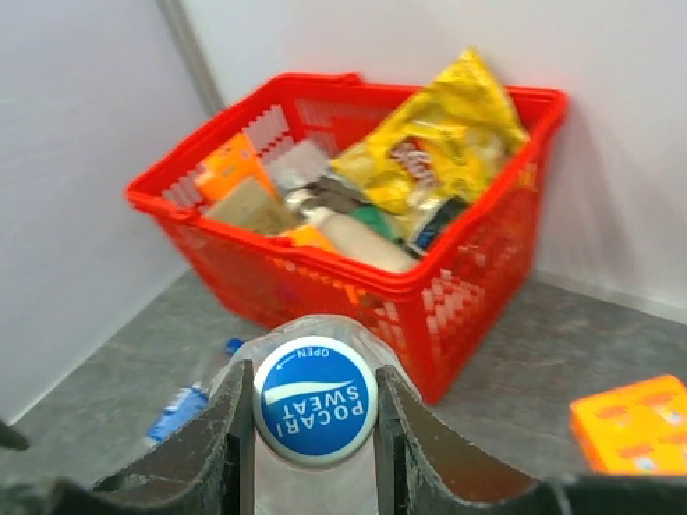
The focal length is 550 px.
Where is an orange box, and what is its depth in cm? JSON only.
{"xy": [645, 426], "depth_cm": 50.0}
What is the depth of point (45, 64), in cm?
75.4
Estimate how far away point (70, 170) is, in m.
0.82
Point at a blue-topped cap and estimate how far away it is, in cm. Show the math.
Location: (315, 384)
Opposite edges: (315, 337), (315, 465)
Apparent size = 465 - 337 = 128 px
Real size ~ 3.0 cm
Distance = focal length * real size / apparent size = 550 * 3.0 / 128 = 12.9 cm
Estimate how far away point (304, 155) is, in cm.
81.5
